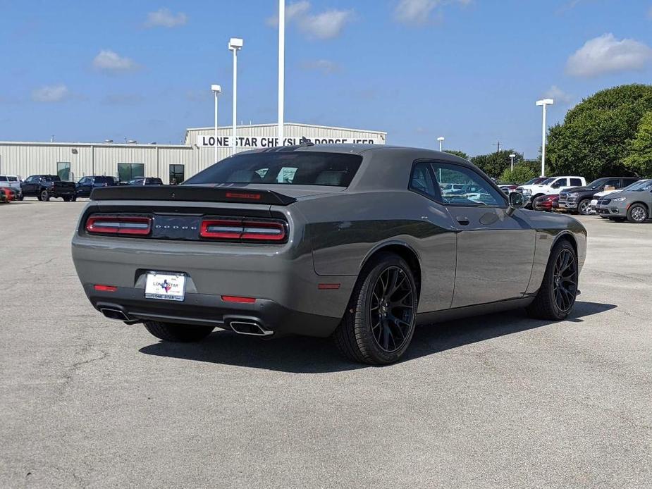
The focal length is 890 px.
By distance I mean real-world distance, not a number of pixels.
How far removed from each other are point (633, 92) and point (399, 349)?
71.9 metres

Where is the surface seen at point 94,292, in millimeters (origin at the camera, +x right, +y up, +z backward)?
(-1462, -305, -5645)

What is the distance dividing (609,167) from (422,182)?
6113cm

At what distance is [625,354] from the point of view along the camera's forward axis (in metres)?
6.34

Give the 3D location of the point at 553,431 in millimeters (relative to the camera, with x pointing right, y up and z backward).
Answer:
(1102, -906, -4320)

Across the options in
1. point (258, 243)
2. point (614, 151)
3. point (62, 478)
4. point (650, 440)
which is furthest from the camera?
point (614, 151)

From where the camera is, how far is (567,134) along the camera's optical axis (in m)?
65.6

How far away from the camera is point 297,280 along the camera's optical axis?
507 centimetres

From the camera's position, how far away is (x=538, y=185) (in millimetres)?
42562

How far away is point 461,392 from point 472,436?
2.88 feet

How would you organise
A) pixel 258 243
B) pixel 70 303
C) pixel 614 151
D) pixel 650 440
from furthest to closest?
pixel 614 151 → pixel 70 303 → pixel 258 243 → pixel 650 440

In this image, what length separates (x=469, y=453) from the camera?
155 inches

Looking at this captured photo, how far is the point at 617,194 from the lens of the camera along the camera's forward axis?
29.1 m

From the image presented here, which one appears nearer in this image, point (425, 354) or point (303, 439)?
point (303, 439)

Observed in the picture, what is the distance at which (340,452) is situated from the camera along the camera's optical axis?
12.9ft

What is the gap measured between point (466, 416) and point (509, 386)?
78cm

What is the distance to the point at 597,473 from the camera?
3.70 meters

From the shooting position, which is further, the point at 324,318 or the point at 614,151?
the point at 614,151

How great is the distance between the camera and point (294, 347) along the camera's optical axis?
6.30 metres

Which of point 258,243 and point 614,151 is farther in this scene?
point 614,151

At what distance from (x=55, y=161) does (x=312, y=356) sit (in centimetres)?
6868

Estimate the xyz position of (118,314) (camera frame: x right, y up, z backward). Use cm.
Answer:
(-131, -44, -564)

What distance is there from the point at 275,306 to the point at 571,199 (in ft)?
105
